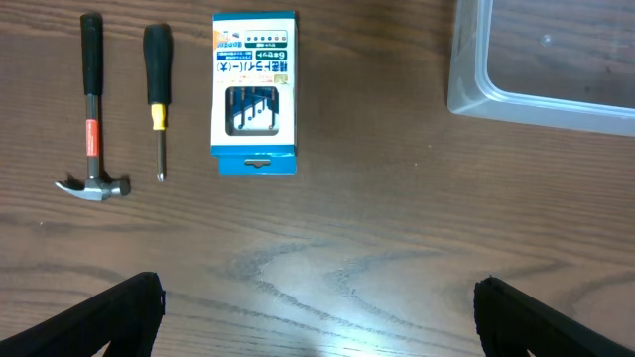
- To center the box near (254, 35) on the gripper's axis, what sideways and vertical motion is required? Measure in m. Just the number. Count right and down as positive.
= (-0.059, -0.061)
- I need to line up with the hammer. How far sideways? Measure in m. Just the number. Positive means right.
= -0.215
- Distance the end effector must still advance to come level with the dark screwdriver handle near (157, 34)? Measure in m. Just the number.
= 0.266
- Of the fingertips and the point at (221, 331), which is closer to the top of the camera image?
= the fingertips
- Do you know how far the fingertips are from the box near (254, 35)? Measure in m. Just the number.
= 0.263
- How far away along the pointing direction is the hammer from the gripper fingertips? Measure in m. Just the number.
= 0.199
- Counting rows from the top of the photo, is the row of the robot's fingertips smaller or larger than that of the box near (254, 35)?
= larger
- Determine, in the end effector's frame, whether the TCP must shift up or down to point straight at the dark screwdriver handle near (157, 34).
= up
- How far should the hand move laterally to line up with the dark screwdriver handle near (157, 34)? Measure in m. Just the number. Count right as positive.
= -0.156
